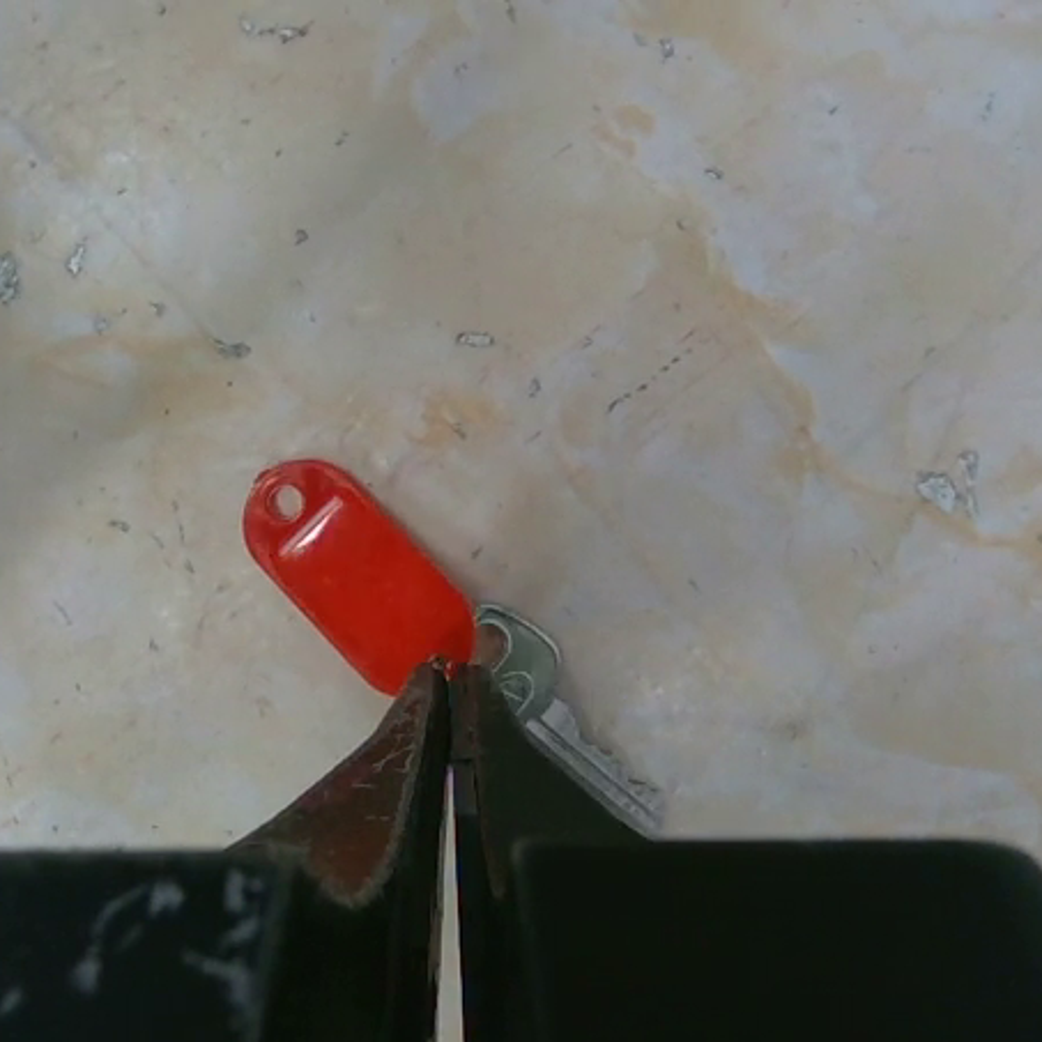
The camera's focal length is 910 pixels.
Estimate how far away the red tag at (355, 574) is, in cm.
16.2
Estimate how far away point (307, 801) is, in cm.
8.9
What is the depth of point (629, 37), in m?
0.151
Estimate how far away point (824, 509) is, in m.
0.159
